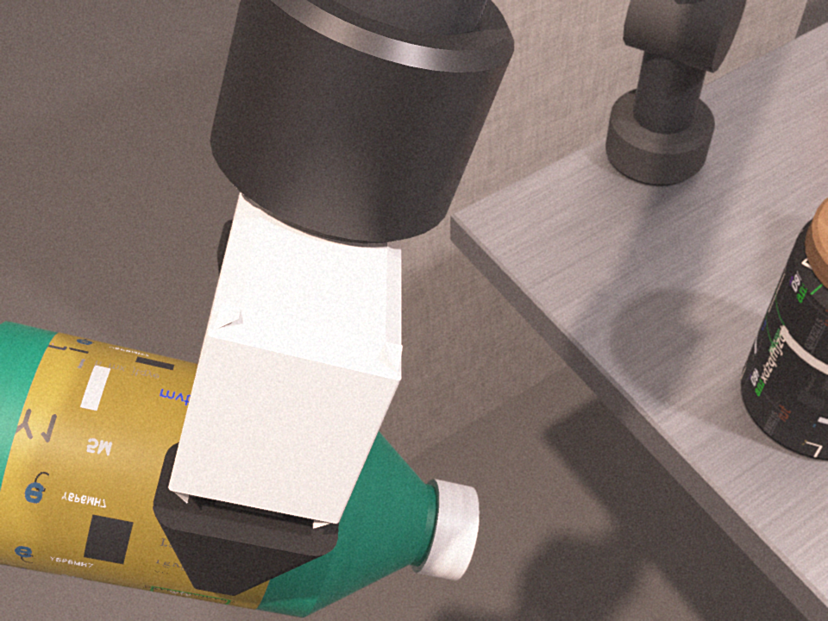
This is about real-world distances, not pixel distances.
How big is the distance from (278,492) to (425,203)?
0.070 meters

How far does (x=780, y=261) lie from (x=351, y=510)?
42.5cm

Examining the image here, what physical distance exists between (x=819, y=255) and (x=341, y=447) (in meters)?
0.314

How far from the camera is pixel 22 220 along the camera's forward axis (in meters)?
1.791

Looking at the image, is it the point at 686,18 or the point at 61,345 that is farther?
the point at 686,18

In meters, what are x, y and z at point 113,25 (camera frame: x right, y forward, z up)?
(-0.663, 2.151, 0.628)

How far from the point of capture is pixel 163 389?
0.274 meters

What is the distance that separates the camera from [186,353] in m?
1.593

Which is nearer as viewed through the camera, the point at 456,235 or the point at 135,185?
the point at 456,235

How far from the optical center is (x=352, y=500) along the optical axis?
0.276m

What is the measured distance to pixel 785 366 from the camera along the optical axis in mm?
489

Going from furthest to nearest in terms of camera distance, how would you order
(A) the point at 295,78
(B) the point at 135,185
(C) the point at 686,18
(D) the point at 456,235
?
1. (B) the point at 135,185
2. (D) the point at 456,235
3. (C) the point at 686,18
4. (A) the point at 295,78

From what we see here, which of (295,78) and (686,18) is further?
(686,18)

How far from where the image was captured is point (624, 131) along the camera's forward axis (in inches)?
25.15

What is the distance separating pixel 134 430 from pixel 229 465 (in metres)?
0.069

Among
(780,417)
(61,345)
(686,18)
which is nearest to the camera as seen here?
(61,345)

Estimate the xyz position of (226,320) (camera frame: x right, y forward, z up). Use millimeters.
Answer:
(-35, 183, -2)

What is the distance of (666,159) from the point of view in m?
0.633

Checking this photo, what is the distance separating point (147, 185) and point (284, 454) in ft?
5.653

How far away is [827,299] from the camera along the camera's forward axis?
0.444m

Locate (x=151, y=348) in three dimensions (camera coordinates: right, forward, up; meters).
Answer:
(-0.431, 1.602, -0.062)

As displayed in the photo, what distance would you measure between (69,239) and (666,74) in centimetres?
139.5

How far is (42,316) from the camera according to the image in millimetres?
1649
